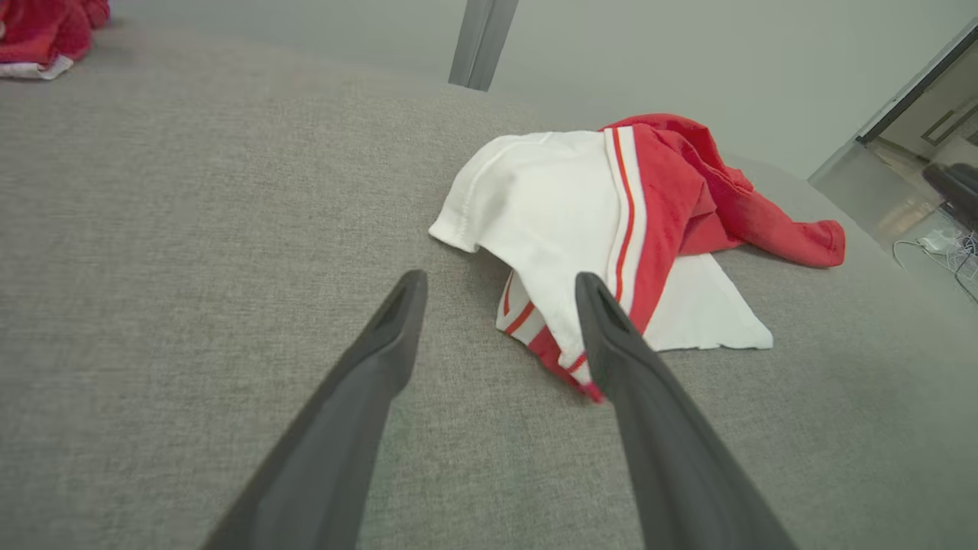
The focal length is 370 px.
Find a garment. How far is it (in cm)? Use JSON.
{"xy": [616, 199], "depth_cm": 19.7}
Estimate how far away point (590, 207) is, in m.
0.191
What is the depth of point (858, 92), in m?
0.833
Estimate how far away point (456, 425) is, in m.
0.142
